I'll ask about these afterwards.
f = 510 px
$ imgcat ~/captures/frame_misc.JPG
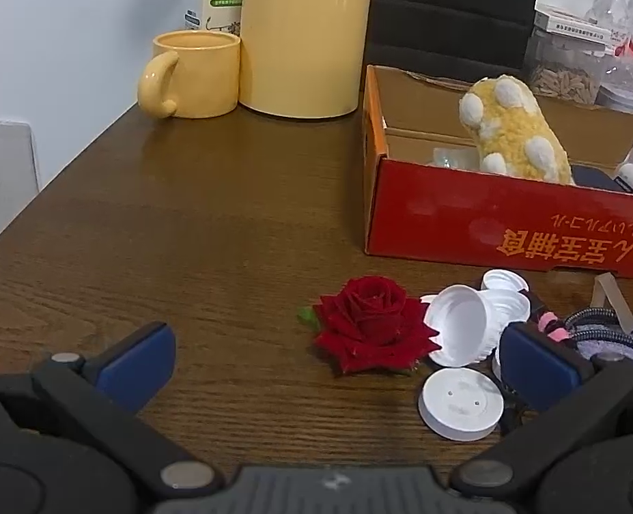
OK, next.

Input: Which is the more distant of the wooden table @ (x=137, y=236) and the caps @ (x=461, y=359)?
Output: the wooden table
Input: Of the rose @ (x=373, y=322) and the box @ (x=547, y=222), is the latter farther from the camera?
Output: yes
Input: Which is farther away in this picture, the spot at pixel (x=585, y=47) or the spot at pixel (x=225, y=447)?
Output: the spot at pixel (x=585, y=47)
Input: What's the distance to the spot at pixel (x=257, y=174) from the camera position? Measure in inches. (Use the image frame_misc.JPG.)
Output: roughly 16.6 inches
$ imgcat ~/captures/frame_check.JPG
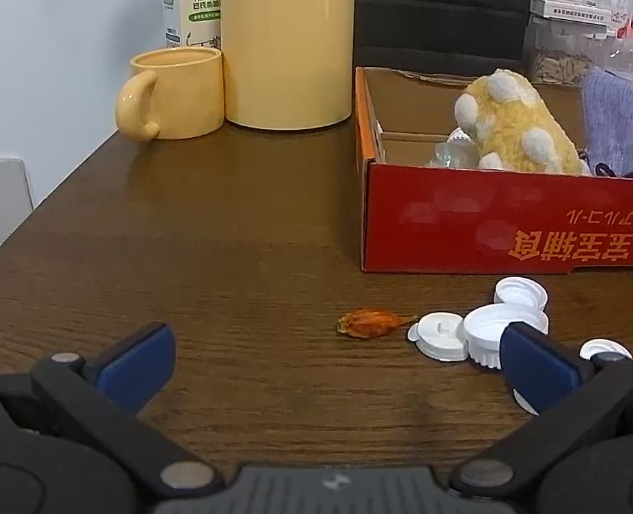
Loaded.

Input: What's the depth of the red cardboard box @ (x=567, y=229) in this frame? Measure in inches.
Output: roughly 10.8 inches
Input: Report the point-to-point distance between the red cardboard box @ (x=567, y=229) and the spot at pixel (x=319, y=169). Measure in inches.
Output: roughly 8.7 inches
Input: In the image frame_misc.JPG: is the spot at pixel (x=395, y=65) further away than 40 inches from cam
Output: no
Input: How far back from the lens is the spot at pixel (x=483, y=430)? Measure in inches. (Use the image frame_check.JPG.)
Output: roughly 8.1 inches
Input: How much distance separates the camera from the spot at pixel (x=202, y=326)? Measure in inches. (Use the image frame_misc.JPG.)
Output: roughly 10.6 inches
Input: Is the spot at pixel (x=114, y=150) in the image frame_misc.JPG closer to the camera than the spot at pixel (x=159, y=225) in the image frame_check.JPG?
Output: no
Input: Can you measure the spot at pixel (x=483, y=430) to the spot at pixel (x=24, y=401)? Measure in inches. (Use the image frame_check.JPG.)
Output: roughly 7.1 inches
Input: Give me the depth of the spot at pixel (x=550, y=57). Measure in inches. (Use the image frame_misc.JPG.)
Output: roughly 23.2 inches
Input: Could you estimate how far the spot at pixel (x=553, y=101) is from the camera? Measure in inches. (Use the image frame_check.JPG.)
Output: roughly 17.8 inches
